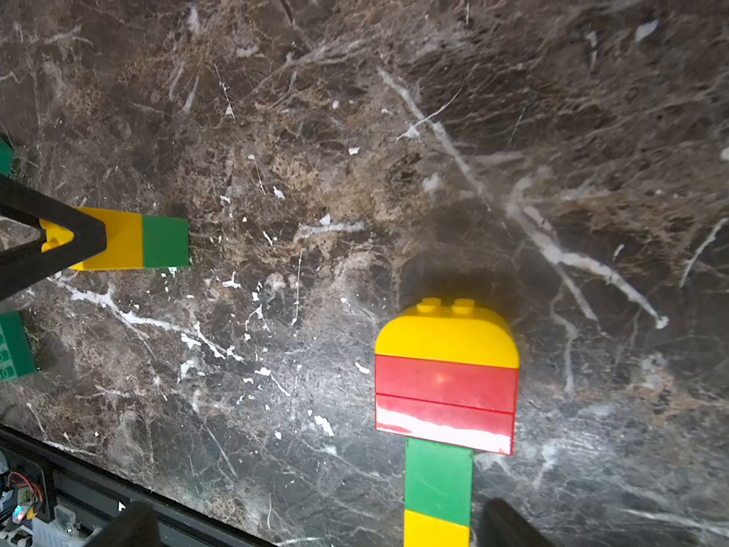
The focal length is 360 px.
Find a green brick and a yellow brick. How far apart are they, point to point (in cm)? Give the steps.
Green brick: at (438, 465), depth ≈ 17.5 cm
Yellow brick: at (434, 538), depth ≈ 18.3 cm
Difference in the image plane ≈ 3.8 cm
Depth difference = 18.3 - 17.5 = 0.8 cm
Total distance = √(difference in the image plane² + depth difference²) = √(3.8² + 0.8²) = 3.9 cm
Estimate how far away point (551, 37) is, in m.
0.155
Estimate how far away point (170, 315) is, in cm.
28.0
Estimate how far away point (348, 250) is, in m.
0.210
